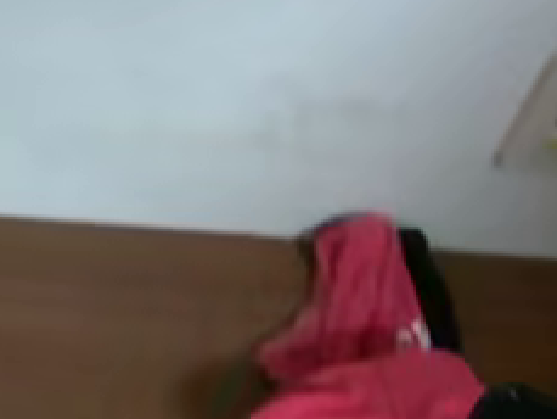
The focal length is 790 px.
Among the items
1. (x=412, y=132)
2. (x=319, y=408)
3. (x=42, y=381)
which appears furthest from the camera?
(x=412, y=132)

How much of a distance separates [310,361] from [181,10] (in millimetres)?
337

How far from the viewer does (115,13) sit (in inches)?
24.92

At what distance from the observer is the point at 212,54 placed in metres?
0.67

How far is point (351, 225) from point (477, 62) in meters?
0.20

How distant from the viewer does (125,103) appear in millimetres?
704

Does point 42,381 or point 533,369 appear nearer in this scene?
point 42,381

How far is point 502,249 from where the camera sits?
899mm

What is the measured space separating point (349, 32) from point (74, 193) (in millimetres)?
307

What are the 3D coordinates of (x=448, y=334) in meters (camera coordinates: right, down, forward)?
(0.158, 0.122, 0.818)

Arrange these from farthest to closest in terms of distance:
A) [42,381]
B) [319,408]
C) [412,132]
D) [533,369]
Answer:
[533,369] → [412,132] → [42,381] → [319,408]

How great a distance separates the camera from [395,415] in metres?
0.63

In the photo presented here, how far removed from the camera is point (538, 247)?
0.90 m

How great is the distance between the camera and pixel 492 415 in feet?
0.33

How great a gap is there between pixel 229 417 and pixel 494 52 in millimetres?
382

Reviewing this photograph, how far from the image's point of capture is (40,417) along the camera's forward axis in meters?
0.68

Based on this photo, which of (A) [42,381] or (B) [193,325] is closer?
(A) [42,381]

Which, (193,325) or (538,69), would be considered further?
(193,325)

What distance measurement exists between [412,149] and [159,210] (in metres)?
0.25

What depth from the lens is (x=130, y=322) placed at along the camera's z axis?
764 millimetres

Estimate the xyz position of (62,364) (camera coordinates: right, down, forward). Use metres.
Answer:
(-0.202, 0.145, 0.716)

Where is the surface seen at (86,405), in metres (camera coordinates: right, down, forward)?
(-0.173, 0.178, 0.696)

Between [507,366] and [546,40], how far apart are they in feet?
1.03
